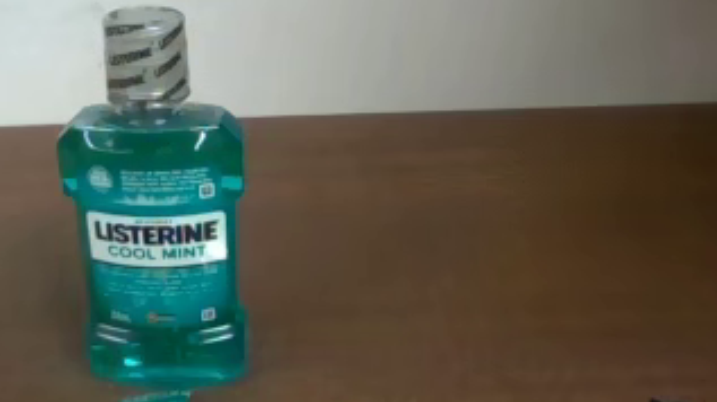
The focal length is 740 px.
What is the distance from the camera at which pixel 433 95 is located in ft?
2.158

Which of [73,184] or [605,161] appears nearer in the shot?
[73,184]

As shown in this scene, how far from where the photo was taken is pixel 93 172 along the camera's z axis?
289 millimetres

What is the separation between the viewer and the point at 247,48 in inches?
23.69

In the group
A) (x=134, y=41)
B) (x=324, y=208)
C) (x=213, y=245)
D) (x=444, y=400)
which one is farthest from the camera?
(x=324, y=208)

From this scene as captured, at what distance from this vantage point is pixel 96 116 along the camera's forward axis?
295mm

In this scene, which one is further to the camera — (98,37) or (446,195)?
(98,37)

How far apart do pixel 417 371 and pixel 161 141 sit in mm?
172

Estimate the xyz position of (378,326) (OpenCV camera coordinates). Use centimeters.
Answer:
(0.9, 6.7, 40.0)

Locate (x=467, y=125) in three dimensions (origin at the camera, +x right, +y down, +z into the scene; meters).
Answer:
(0.088, -0.064, 0.642)

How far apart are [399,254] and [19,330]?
0.226 m

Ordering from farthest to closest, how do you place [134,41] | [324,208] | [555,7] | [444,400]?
[555,7] → [324,208] → [444,400] → [134,41]

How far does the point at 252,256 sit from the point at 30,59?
0.920 ft

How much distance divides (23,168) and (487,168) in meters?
0.351

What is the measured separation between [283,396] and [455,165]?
0.278m

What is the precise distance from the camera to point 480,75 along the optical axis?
0.656 meters

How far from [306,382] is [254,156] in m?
0.248

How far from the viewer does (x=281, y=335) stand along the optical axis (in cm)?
38.5

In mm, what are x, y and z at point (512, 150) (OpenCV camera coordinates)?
(117, -40, 605)

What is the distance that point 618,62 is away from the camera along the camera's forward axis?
674 mm

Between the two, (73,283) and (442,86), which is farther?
(442,86)

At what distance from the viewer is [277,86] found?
62.4 centimetres

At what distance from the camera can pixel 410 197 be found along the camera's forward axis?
0.527 metres
